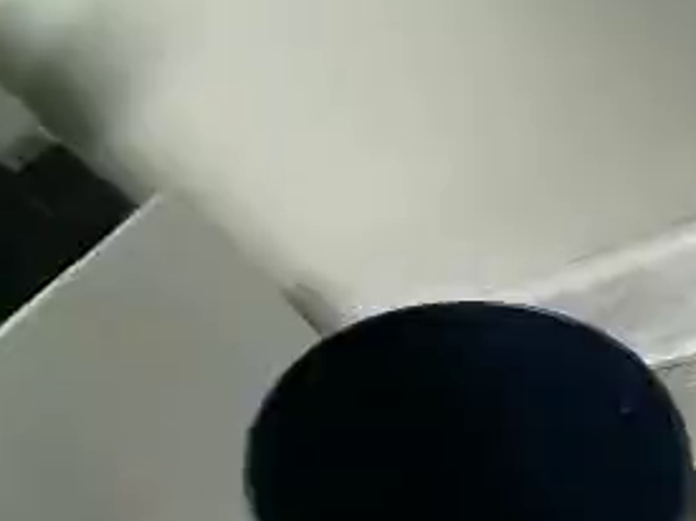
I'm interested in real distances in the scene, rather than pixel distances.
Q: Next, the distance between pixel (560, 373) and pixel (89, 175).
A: 48.3 centimeters
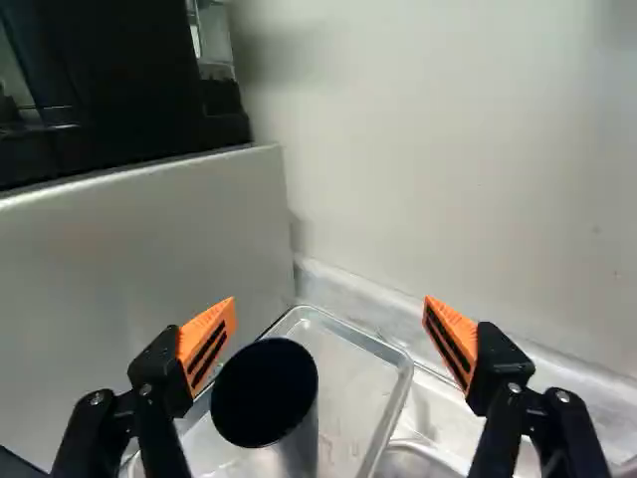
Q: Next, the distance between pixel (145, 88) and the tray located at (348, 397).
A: 43.2 centimeters
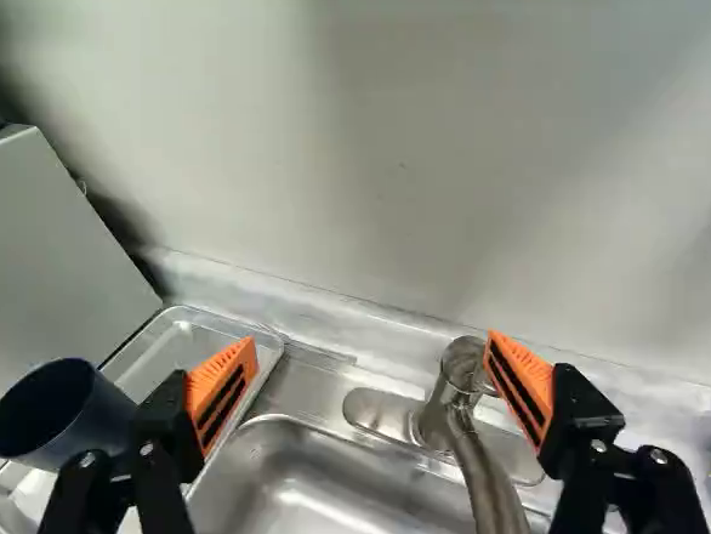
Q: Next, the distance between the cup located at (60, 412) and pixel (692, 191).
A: 59.3 centimeters
